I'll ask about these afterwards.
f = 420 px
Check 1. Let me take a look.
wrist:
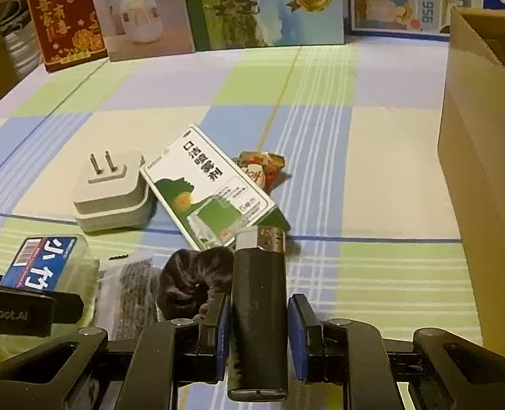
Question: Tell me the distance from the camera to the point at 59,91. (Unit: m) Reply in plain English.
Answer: Depth: 0.512 meters.

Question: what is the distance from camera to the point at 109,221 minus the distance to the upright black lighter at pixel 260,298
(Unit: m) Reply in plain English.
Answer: 0.169 meters farther.

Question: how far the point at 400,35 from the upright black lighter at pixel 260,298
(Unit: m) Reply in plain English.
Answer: Just about 0.495 meters.

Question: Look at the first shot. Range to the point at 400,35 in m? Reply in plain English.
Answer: Depth: 0.507 meters.

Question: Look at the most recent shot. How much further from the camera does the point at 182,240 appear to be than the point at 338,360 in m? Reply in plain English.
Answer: The gap is 0.201 meters.

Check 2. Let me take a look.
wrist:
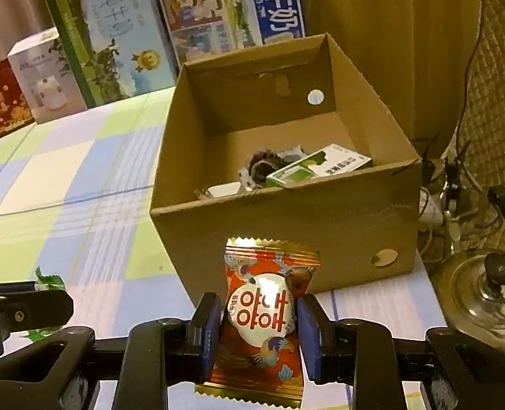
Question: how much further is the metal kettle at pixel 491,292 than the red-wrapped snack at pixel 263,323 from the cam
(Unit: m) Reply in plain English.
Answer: Close to 0.340 meters.

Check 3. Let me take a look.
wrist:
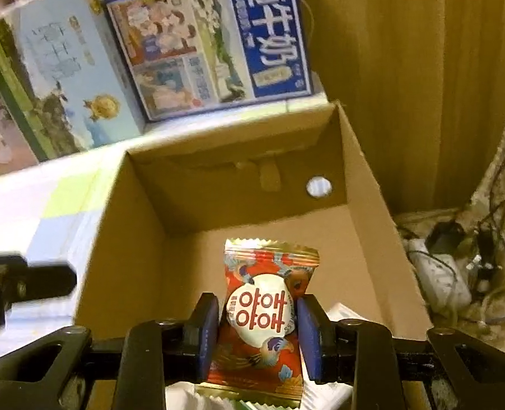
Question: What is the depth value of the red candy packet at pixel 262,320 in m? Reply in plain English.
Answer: Maybe 0.132 meters.

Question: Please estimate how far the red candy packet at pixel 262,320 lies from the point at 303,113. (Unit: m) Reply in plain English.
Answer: It's about 0.268 meters.

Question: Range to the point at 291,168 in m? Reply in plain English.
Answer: 0.411 meters, roughly.

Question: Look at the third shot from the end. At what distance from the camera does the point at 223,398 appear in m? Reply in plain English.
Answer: I'd estimate 0.203 meters.

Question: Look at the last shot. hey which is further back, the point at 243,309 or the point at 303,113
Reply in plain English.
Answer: It's the point at 303,113.

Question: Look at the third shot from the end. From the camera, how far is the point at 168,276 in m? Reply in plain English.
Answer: It's about 0.227 meters away.

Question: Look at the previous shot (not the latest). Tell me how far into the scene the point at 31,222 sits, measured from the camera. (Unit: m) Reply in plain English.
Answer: About 0.569 meters.

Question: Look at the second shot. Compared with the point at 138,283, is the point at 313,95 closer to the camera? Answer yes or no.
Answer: no

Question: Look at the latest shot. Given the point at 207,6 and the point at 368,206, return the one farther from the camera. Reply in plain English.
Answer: The point at 207,6.

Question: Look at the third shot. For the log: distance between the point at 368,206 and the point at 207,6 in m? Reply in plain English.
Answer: It comes to 0.387 meters.

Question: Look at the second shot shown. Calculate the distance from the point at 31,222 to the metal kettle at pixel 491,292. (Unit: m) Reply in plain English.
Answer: It comes to 0.655 meters.

